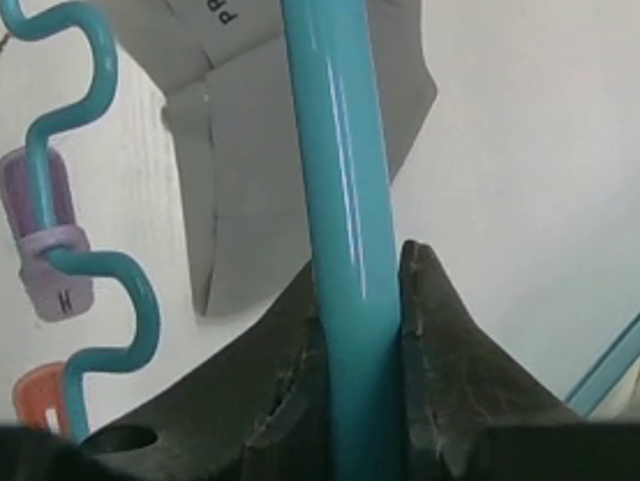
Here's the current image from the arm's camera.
How far does the camera sit from the surface at (576, 38), in mm? No need to be exact. Tell me briefly.
Close to 452 mm.
What distance separates the surface at (313, 174) from the camera, in mm? No need to be exact. Tell me briefly.
I'd estimate 106 mm.
The surface at (564, 452) or the surface at (264, 174), farther from camera? Tell me briefly.
The surface at (264, 174) sits farther back.
